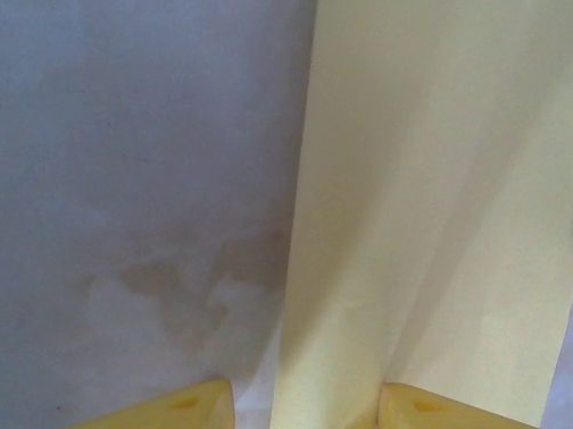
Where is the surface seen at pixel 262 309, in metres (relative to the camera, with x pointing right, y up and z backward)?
(-0.005, -0.019, -0.091)

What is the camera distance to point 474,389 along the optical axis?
117mm

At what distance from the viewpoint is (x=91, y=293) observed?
0.079 m

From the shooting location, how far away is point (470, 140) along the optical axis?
0.319 ft

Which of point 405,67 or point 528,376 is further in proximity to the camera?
point 528,376

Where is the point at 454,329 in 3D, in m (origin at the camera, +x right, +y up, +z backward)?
(0.042, -0.029, -0.109)

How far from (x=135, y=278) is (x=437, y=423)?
57mm

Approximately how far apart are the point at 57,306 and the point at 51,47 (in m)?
0.042

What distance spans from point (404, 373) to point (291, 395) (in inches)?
1.14

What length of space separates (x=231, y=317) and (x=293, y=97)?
4.4cm

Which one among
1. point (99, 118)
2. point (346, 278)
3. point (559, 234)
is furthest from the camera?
point (559, 234)

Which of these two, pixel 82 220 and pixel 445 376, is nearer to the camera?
pixel 82 220

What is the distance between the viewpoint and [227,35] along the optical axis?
7.7 centimetres

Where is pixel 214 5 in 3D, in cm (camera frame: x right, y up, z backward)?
(-1.2, 3.4, -7.5)

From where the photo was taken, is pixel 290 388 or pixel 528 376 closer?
pixel 290 388

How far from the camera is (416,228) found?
9.7cm

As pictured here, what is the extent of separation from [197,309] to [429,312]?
55 mm

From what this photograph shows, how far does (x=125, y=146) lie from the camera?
2.96 inches

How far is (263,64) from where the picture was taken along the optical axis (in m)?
0.080

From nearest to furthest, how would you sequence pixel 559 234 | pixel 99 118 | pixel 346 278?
pixel 99 118, pixel 346 278, pixel 559 234

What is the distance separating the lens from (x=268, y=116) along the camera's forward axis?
0.269 ft

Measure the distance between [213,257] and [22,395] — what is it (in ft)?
0.137

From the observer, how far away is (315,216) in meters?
0.089
